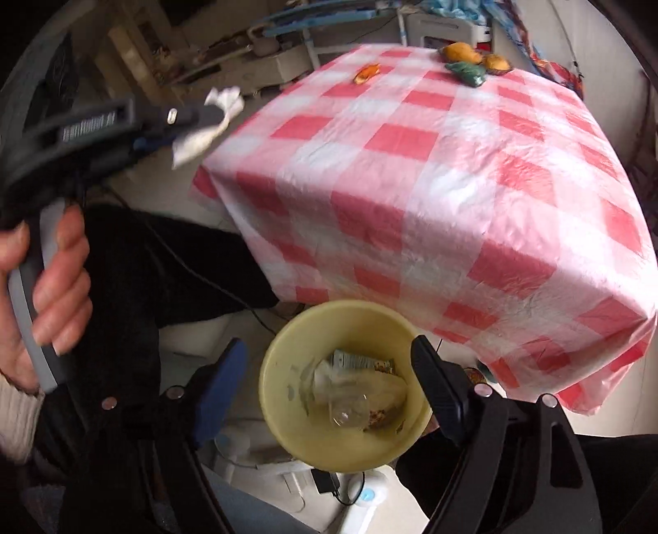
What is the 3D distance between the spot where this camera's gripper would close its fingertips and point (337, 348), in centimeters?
32.3

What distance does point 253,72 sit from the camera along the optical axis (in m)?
1.18

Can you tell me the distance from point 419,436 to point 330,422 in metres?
0.23

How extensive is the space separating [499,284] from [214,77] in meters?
2.14

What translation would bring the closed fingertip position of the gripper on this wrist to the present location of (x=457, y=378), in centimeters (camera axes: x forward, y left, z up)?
(-5.0, -4.6, -0.1)

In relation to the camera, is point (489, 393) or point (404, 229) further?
point (404, 229)

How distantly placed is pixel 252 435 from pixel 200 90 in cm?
238.0

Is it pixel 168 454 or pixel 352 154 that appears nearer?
pixel 168 454

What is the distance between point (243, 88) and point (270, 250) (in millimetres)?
1714

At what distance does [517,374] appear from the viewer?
0.829 ft

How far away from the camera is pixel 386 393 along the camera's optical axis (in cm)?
42.0

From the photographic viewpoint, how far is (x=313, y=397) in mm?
427

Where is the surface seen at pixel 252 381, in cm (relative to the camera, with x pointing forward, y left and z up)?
(54.1, 17.9, -24.8)

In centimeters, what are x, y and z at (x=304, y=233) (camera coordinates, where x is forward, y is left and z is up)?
(25.9, 2.5, 4.4)

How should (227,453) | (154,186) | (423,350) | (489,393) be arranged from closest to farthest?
1. (489,393)
2. (423,350)
3. (227,453)
4. (154,186)

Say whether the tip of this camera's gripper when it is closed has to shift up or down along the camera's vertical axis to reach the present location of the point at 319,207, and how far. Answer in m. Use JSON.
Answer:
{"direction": "up", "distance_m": 0.092}

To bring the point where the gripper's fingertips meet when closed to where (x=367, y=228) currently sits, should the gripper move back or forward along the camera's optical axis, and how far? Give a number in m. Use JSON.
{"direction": "forward", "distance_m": 0.060}

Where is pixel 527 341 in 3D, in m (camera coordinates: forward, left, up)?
(0.210, -0.219, -0.072)

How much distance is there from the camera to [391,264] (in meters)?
0.22

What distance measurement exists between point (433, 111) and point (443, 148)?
7.8cm

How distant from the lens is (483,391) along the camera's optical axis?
0.07 metres

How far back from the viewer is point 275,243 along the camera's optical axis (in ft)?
1.06

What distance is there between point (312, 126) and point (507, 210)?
200 millimetres

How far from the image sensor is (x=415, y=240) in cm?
17.0

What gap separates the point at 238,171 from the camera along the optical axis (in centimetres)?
22.0

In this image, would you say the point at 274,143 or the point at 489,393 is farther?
the point at 274,143

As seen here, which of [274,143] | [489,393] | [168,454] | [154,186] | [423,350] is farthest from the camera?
[154,186]
